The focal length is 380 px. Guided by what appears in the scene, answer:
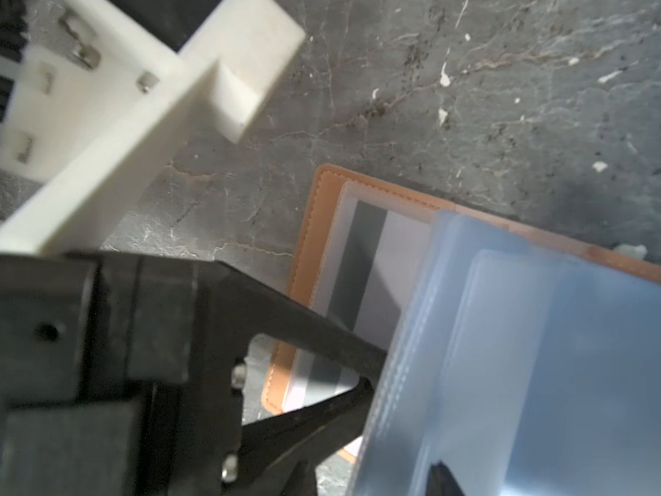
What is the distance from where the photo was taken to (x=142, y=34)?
0.314ft

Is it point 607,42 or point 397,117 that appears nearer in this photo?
point 607,42

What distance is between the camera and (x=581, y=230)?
11.4cm

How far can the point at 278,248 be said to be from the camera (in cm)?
17.8

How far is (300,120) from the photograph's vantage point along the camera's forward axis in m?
0.17

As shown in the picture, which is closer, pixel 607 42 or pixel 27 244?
pixel 27 244

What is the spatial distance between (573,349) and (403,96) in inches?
4.13

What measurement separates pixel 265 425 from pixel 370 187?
0.09 m

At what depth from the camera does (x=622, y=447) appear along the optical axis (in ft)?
0.34

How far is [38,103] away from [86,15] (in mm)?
23

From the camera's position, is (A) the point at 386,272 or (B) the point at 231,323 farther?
(A) the point at 386,272

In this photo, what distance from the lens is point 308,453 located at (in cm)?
11.4

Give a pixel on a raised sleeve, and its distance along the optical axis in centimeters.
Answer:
[585,394], 10.9 centimeters

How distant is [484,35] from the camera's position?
133 mm

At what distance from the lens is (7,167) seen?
101mm

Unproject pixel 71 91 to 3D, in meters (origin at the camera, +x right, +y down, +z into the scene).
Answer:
(-0.062, -0.035, 0.103)

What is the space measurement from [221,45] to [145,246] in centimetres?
15.5

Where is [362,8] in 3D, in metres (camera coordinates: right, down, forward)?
(0.014, -0.091, 0.159)
